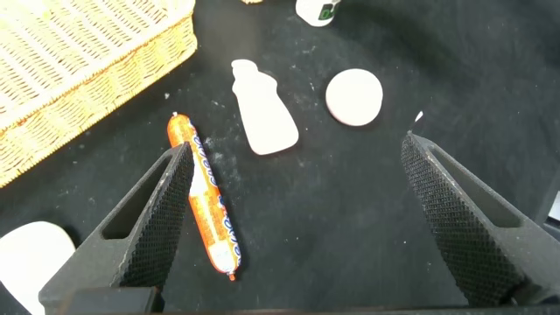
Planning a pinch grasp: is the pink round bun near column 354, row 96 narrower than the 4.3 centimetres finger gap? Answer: No.
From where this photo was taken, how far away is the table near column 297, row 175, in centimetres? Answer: Estimated at 31.4 centimetres.
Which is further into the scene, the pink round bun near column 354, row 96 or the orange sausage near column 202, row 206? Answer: The pink round bun is the farther one.
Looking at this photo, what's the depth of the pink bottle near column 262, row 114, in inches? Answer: Depth: 12.1 inches.
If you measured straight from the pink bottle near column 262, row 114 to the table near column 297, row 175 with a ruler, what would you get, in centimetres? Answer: About 7.7 centimetres apart.
